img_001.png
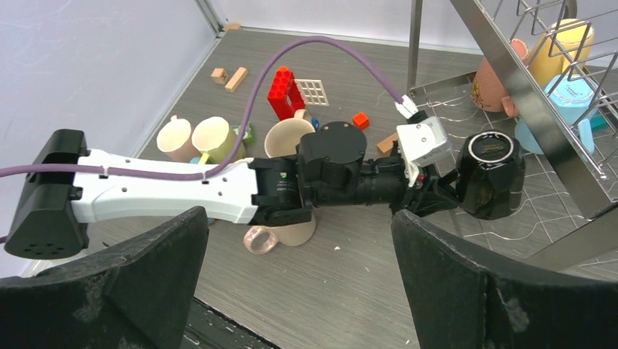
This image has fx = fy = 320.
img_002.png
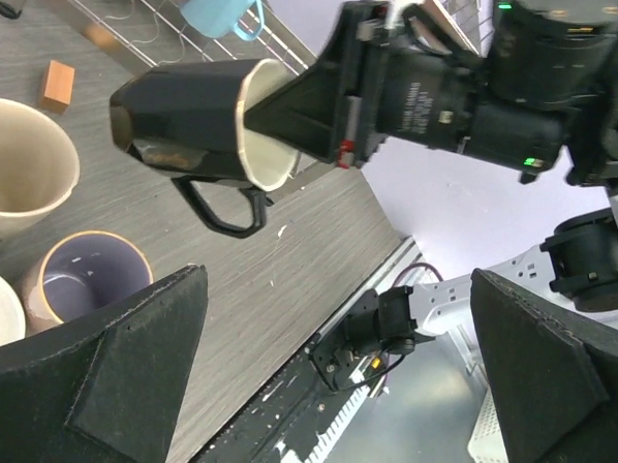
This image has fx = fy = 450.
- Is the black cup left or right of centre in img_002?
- Left
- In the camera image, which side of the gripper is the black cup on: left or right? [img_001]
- Right
